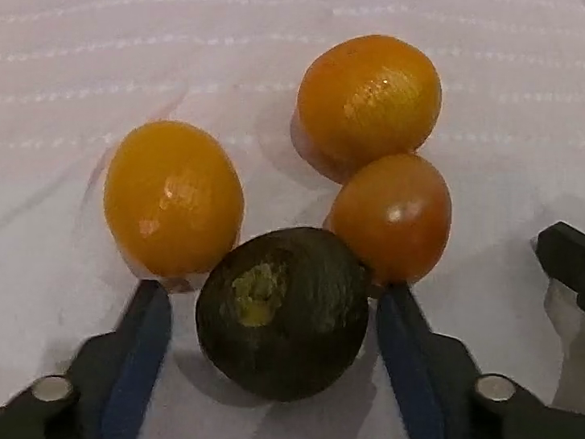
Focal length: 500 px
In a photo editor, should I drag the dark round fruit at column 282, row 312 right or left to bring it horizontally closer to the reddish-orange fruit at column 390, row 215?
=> right
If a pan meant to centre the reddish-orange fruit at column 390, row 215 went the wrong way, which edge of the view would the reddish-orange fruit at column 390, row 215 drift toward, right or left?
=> right
